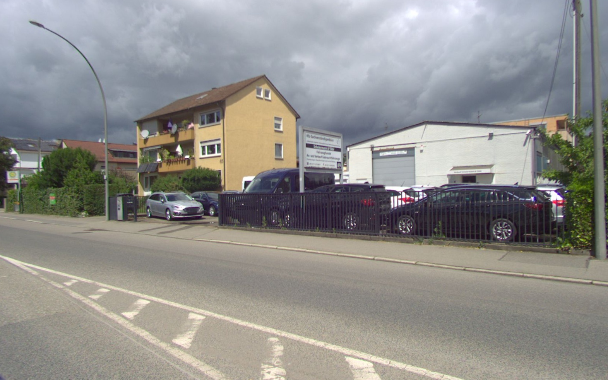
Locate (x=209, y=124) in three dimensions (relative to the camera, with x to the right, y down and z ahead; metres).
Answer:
(-8.66, -5.79, 35.11)

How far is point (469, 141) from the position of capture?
1158 inches

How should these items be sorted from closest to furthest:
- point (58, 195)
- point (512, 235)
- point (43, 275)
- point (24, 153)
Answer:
1. point (43, 275)
2. point (512, 235)
3. point (58, 195)
4. point (24, 153)

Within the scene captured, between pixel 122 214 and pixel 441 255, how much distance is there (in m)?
17.5

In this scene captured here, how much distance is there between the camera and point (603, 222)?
787 cm

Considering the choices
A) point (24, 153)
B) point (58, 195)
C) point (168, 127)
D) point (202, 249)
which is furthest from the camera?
point (24, 153)

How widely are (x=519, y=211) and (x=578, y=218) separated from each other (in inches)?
56.6

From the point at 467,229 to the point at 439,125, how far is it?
22.1 metres

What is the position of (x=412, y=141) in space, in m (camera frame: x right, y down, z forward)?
(9.02, -3.93, 32.12)

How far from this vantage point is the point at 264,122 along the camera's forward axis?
3730 cm

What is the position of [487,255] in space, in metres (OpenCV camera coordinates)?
(4.05, 1.40, 8.59)

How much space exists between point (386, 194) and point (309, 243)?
261cm

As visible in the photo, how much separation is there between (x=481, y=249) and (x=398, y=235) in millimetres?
2246

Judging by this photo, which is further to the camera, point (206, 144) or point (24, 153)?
point (24, 153)

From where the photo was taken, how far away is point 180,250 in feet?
34.8

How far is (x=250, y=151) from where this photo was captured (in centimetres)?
3570

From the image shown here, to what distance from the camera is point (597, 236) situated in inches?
319

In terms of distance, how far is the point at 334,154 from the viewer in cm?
1536

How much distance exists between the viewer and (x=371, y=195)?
11599mm

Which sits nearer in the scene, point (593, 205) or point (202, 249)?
point (593, 205)

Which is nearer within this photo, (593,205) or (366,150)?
(593,205)

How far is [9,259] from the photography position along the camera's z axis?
9.11 m

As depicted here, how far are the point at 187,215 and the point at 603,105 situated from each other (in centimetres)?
1737
